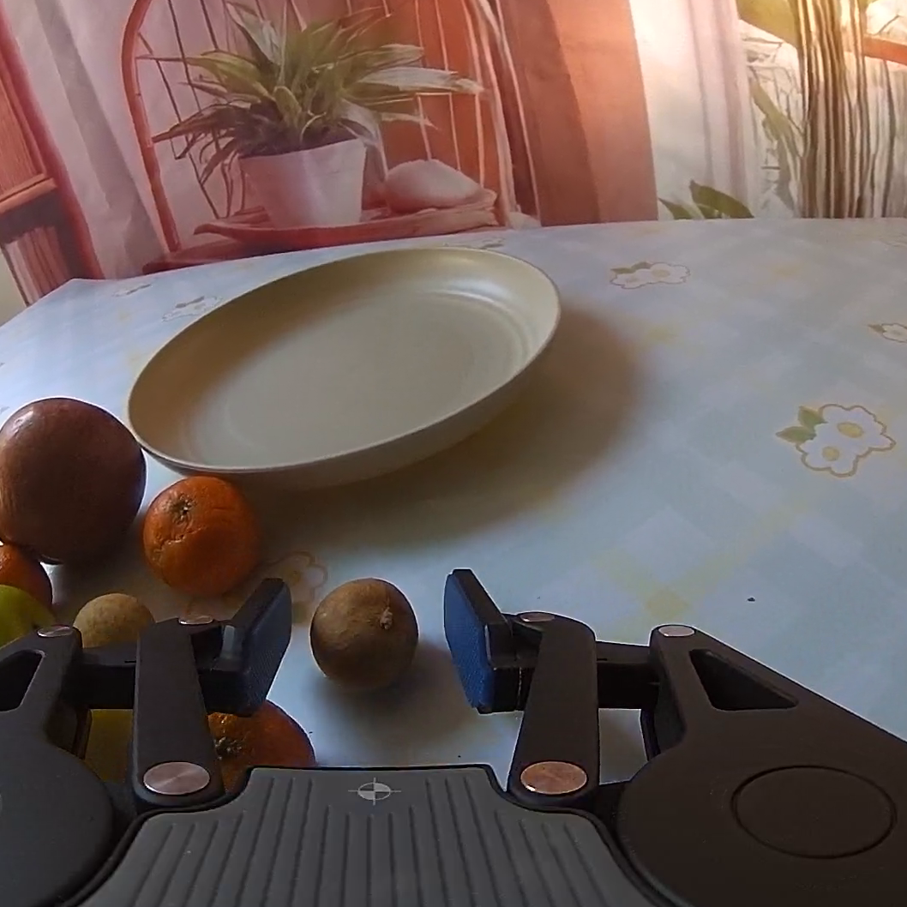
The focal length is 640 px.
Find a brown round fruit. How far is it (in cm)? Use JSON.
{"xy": [364, 633], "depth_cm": 12.9}
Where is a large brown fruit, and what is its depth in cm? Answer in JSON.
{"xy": [64, 465], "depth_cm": 20.3}
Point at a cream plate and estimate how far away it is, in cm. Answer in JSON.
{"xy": [345, 369], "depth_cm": 29.7}
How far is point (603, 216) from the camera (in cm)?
52.6
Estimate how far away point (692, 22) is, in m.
0.386
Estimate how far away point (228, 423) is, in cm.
28.5
